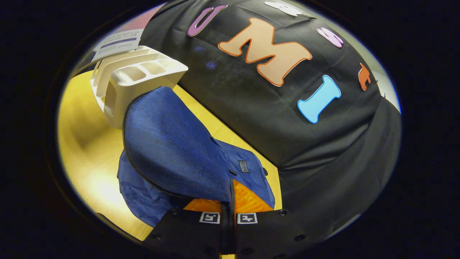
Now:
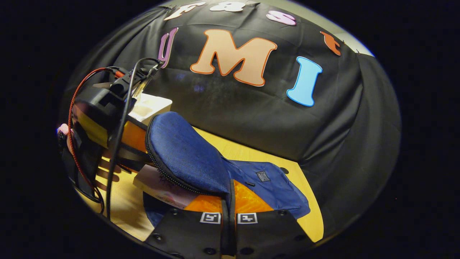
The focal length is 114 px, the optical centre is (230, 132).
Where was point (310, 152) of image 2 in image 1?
[292, 163]
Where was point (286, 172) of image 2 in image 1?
[266, 173]
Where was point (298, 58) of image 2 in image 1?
[324, 76]
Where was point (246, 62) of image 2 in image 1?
[274, 59]
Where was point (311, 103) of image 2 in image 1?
[315, 120]
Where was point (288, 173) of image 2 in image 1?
[266, 175]
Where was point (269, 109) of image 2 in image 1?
[274, 110]
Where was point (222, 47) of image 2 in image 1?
[259, 37]
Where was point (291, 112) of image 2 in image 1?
[293, 120]
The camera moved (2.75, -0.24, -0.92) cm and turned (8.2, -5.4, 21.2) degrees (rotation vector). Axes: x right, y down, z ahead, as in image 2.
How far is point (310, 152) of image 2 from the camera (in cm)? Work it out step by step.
Match in image 1: (292, 163)
Lens distortion: too large to triangulate
Depth by eye ≈ 57.9 cm
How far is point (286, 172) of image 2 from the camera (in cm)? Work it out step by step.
Match in image 1: (266, 173)
Lens distortion: too large to triangulate
Depth by eye ≈ 48.4 cm
